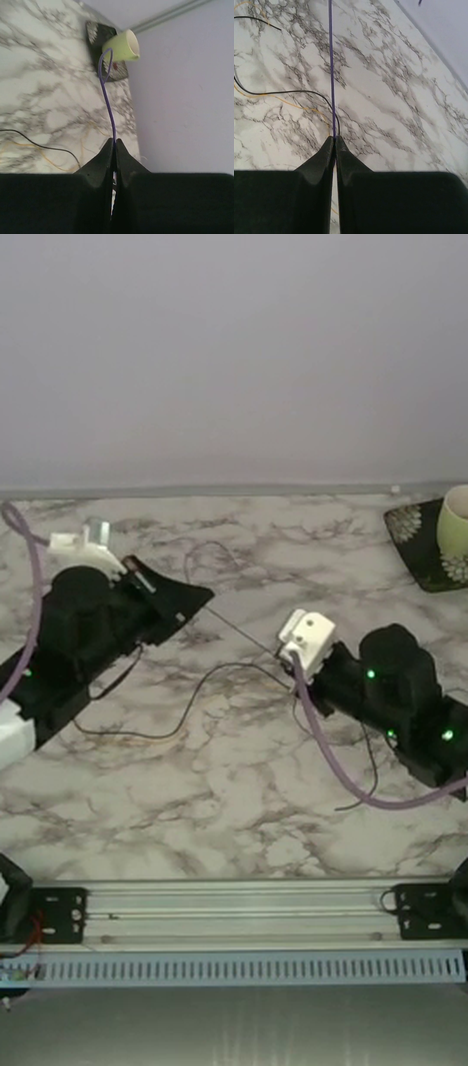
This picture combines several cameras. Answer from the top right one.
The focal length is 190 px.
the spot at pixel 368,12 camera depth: 0.51 meters
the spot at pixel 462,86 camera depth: 0.54 meters
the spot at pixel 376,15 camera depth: 0.52 meters
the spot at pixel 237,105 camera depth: 0.31 meters
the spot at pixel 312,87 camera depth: 0.37 meters
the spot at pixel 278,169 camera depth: 0.30 meters
